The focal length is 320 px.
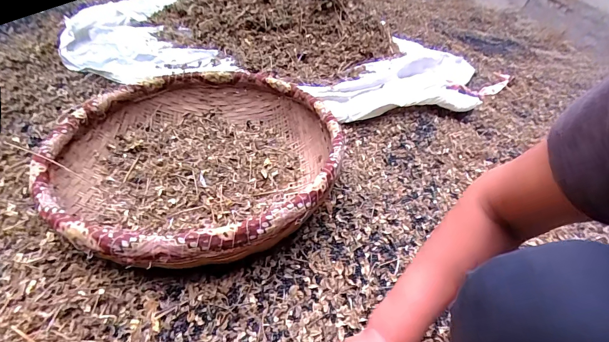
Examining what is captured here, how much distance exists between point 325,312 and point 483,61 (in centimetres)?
158.6

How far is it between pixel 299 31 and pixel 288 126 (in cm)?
45.3

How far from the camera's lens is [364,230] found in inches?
26.23

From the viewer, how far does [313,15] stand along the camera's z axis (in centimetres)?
114.0

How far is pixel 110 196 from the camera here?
0.649 metres

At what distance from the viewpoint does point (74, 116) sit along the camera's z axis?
0.671 metres

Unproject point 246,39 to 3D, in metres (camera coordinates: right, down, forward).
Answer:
(-0.200, -0.460, 1.129)

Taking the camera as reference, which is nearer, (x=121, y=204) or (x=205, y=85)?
(x=121, y=204)

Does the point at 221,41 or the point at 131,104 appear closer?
the point at 131,104

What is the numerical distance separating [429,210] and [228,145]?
19.39 inches

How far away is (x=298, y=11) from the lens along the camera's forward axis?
3.708 ft

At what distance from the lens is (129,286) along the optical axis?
0.520m

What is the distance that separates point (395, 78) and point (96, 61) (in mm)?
1002

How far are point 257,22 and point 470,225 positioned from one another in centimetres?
103.3

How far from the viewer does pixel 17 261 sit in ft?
1.694

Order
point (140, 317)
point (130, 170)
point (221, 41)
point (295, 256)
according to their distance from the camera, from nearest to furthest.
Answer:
1. point (140, 317)
2. point (295, 256)
3. point (130, 170)
4. point (221, 41)

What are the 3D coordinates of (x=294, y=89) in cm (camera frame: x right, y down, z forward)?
(-2.5, -20.2, 79.8)

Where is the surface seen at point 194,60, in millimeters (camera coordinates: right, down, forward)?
(-382, -386, 1129)

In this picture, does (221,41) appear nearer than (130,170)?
No

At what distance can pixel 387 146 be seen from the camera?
2.940ft

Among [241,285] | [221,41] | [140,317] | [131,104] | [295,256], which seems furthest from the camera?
[221,41]

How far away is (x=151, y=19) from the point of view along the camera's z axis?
4.533 feet

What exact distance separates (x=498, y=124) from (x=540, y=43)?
1414mm
